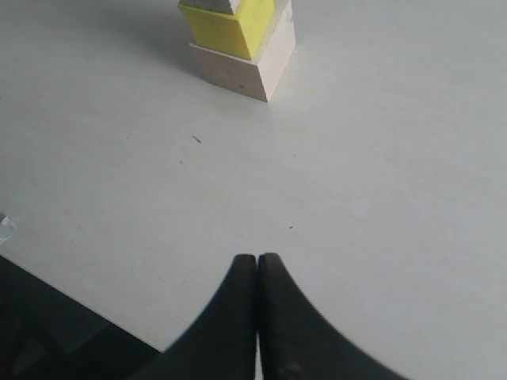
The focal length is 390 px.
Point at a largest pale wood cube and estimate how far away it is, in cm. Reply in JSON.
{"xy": [254, 78], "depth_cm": 40.5}
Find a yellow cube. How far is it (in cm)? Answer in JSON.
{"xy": [234, 35], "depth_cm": 34.8}
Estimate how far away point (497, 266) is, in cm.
35.8
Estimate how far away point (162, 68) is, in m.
0.492
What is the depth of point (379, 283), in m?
0.372
